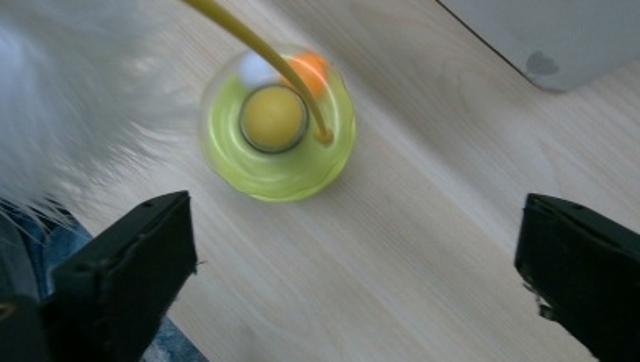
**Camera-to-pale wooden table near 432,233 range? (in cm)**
23.2 centimetres.

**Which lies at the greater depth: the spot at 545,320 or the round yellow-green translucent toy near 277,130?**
The spot at 545,320.

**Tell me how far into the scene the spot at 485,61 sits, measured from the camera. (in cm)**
23.8 centimetres.

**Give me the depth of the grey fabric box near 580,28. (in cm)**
17.6 centimetres.

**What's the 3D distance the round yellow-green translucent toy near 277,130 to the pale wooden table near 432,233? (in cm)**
12.3 centimetres.

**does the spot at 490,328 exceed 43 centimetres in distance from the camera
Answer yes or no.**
No.

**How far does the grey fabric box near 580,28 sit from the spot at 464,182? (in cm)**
10.2 centimetres.

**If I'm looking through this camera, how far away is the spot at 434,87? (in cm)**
23.9 centimetres.

